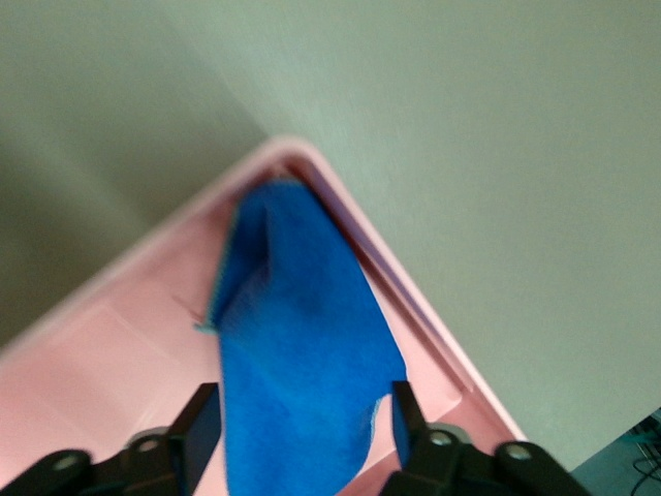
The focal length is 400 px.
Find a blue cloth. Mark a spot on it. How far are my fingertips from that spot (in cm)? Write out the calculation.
Where the fingertips would meet: pixel (306, 395), depth ≈ 16.4 cm
Blue cloth: pixel (311, 355), depth ≈ 23.7 cm
Ahead = object depth − fingertip depth = 23.7 − 16.4 = 7.3 cm
Right of the fingertips ≈ -0.2 cm
Down from the fingertips ≈ 0.3 cm
Distance = √(ahead² + right² + down²) = √(7.3² + (-0.2)² + 0.3²) = 7.3 cm
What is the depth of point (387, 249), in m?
0.245
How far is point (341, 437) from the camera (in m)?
0.257
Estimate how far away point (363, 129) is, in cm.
22.9
